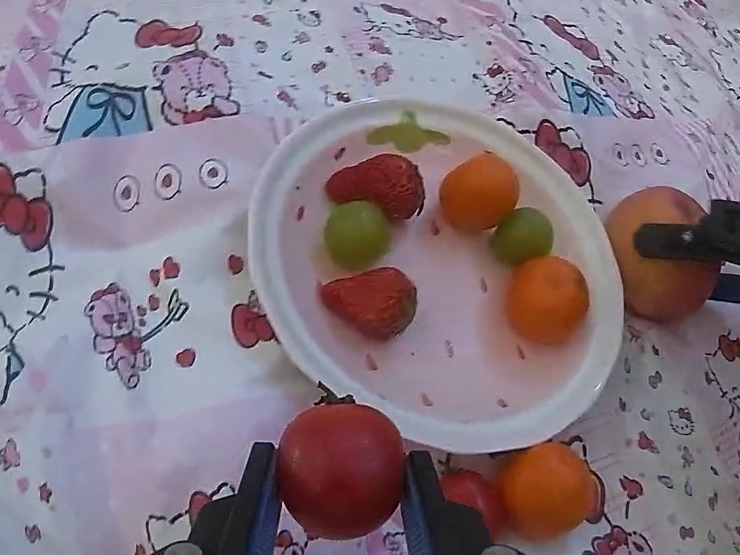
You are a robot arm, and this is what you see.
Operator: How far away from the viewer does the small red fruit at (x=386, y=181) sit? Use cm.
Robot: About 23.6 centimetres.
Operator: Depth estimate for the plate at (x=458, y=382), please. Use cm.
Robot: About 23.3 centimetres.
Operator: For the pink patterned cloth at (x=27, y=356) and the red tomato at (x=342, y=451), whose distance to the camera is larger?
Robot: The pink patterned cloth.
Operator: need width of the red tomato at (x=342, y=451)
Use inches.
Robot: About 1.1 inches.
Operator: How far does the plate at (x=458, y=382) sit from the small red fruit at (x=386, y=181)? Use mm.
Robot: About 103 millimetres.
